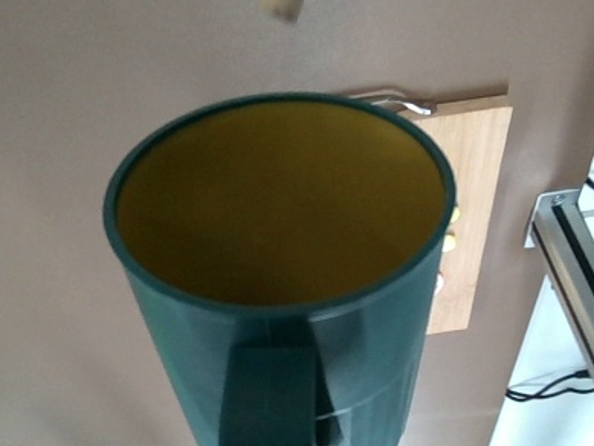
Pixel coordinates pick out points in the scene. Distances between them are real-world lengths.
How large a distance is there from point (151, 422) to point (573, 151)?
0.657m

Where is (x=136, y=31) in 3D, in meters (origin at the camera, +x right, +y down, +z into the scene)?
(-0.107, -0.127, 0.414)

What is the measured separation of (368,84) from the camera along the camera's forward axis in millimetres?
462

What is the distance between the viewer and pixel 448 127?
1.563ft

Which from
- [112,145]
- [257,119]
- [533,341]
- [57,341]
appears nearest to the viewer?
[257,119]

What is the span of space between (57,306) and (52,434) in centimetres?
32.2

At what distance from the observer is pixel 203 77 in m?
0.444

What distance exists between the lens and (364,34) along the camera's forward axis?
43.2 cm

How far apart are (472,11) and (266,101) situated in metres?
0.317

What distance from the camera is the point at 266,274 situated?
0.630ft

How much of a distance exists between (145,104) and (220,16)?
0.299ft

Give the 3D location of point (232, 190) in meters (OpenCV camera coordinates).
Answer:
(-0.018, -0.009, 0.174)

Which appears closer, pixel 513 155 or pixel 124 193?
pixel 124 193

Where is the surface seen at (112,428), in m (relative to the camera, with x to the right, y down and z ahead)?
(-0.269, 0.299, 0.843)

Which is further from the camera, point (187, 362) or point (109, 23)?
point (109, 23)

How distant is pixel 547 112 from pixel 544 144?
35mm

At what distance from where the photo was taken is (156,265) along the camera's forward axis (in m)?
0.162

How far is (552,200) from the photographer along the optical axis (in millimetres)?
565

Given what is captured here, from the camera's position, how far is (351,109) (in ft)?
0.518

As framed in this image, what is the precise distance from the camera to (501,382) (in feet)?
2.855

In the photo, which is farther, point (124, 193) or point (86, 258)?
point (86, 258)

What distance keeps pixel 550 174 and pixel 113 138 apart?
386 mm

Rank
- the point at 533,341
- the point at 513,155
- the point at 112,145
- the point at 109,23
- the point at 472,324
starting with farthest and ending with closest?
1. the point at 533,341
2. the point at 472,324
3. the point at 513,155
4. the point at 112,145
5. the point at 109,23
